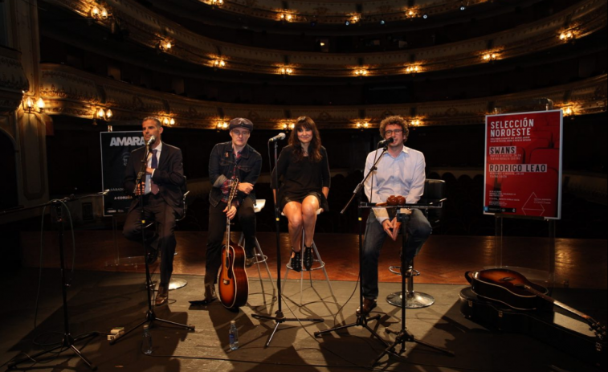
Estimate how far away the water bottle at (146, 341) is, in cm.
268.8
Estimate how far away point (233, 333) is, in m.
2.730
